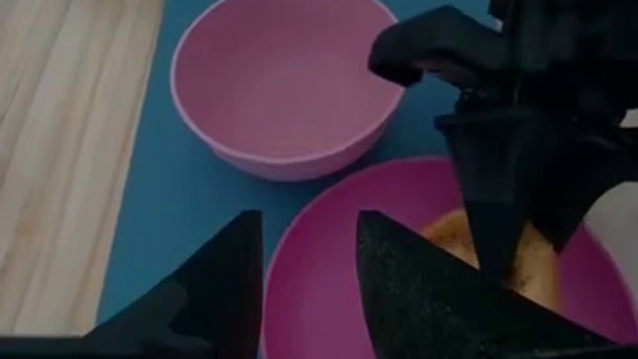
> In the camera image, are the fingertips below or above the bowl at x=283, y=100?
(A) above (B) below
B
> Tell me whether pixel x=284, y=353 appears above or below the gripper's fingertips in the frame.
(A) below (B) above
A
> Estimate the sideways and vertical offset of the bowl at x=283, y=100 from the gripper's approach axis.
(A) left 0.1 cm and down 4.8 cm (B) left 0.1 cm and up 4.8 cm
A
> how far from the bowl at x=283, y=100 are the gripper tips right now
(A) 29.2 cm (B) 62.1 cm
A
